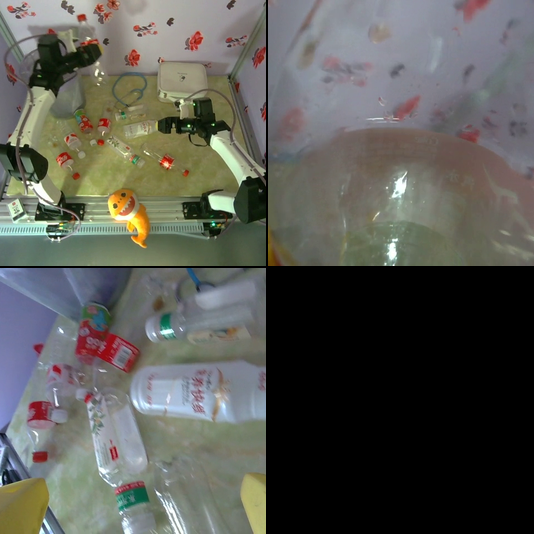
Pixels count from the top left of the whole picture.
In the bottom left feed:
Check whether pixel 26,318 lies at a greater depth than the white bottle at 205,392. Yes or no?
yes
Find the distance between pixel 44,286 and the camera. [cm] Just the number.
41.6
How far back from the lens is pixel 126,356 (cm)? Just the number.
35.9
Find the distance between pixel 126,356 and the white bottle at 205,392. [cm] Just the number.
17.8
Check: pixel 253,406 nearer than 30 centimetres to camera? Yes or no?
yes
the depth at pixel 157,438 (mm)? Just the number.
319
